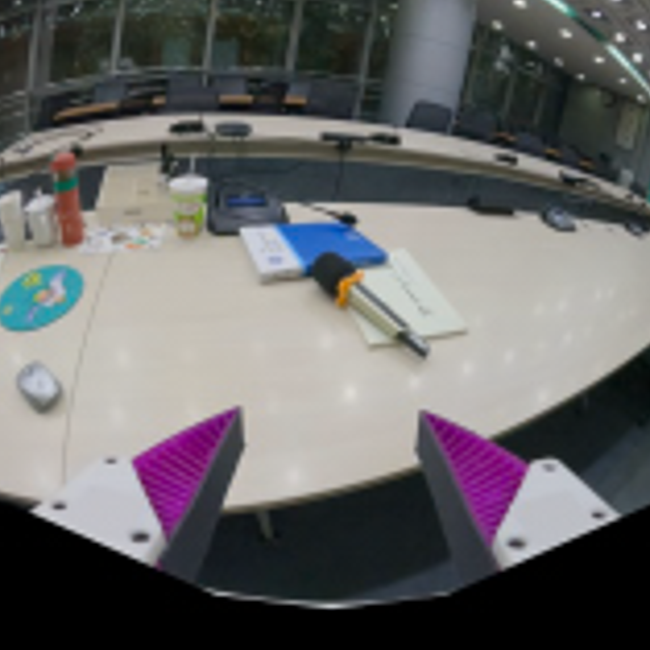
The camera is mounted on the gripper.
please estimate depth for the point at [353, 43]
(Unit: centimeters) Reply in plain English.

The depth of the point at [353, 43] is 462.1 centimeters.

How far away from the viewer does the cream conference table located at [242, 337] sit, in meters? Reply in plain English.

The distance from the camera to the cream conference table located at [242, 337] is 0.582 meters.

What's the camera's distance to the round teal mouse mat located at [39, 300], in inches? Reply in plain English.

The z-distance from the camera to the round teal mouse mat located at [39, 300] is 21.3 inches.

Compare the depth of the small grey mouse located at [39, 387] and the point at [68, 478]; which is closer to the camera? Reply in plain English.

Between the small grey mouse located at [39, 387] and the point at [68, 478], the lens is nearest to the point at [68, 478].

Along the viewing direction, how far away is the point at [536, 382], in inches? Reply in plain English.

The point at [536, 382] sits 22.8 inches from the camera.

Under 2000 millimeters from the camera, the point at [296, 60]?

No.

